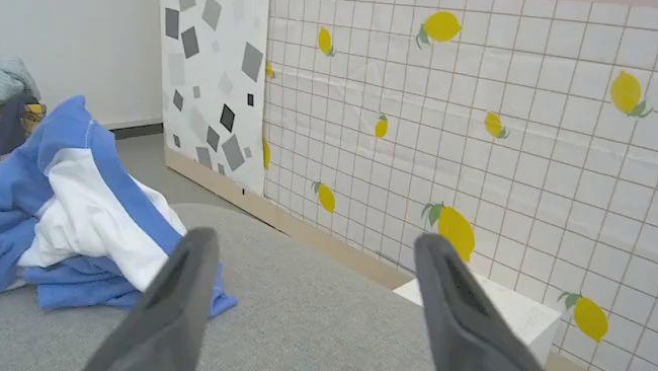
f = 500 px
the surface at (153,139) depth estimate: 1.957 metres.
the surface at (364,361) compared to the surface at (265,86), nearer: The surface at (364,361).
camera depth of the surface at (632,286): 0.744 metres.
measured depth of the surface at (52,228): 0.343 metres.
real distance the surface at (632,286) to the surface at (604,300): 0.048 metres.
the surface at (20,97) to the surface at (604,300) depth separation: 0.488 metres.
